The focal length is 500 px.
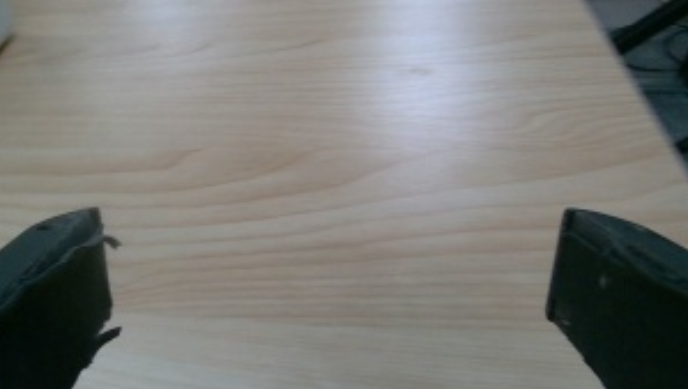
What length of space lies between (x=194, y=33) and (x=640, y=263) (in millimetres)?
282

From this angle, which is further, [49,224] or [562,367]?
[562,367]

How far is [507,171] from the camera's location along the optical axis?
0.207 metres

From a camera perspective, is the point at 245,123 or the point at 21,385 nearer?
the point at 21,385

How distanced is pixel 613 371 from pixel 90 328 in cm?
8.3

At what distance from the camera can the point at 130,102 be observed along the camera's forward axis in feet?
0.821

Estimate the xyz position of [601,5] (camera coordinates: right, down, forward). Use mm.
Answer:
(897, -663, 1870)

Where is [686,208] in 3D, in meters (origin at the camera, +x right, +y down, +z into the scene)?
(0.121, 0.005, 0.192)

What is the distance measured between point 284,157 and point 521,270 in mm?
104

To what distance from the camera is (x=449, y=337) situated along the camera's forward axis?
0.514 feet

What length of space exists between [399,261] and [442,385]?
4.5 cm

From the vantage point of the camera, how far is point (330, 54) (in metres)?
0.276

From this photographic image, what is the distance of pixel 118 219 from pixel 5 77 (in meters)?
0.158

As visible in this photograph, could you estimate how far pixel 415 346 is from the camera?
6.08 inches

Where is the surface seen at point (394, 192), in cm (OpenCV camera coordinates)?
(1.9, -0.1, 20.0)

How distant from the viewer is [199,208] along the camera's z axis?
196mm

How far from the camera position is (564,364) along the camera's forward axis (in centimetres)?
15.1

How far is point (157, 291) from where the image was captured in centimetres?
16.9

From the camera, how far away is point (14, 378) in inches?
2.33

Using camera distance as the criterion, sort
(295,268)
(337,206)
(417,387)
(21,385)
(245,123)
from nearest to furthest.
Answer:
(21,385)
(417,387)
(295,268)
(337,206)
(245,123)

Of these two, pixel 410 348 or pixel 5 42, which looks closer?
pixel 410 348

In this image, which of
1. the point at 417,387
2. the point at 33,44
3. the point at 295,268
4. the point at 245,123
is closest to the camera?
the point at 417,387

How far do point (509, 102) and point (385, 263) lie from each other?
0.362ft
